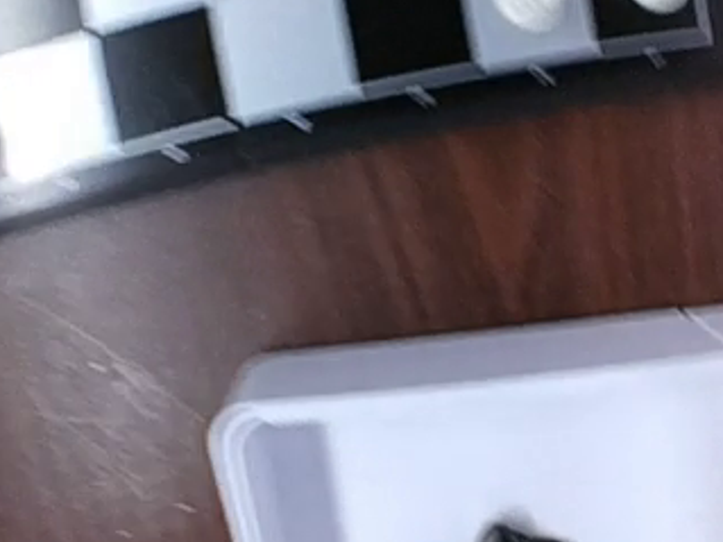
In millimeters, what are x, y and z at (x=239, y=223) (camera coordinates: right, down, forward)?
(-34, -13, 214)

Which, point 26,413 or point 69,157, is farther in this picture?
point 26,413

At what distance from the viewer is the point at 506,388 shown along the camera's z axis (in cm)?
18.1

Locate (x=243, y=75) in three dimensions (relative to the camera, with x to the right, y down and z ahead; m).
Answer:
(-0.031, -0.049, 0.190)

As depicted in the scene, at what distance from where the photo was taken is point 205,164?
7.68 inches

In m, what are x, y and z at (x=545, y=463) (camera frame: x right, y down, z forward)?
(0.055, 0.059, 0.226)

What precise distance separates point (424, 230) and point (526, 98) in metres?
0.047

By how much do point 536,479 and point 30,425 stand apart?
0.161 m

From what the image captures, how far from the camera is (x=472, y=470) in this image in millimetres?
226

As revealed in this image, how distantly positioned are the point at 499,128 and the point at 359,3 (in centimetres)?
5.3

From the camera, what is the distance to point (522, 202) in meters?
0.213

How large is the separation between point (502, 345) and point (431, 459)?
0.044 m

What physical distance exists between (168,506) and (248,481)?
0.186 ft

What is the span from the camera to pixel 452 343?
0.215 metres

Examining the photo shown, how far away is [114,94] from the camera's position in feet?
0.626

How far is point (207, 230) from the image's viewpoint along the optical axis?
0.215m

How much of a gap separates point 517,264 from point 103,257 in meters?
0.120

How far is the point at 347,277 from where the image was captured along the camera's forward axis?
8.57 inches

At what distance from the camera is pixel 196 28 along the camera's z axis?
187 millimetres

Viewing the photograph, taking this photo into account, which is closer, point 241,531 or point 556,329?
point 241,531
